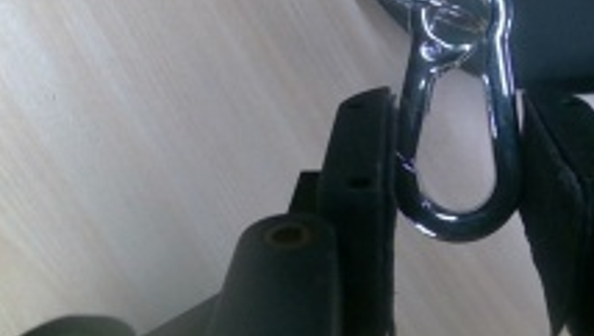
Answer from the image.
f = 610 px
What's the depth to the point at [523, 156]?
~9.6cm.
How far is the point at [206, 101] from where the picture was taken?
~22.1cm.
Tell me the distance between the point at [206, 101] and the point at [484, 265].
~11.7cm.
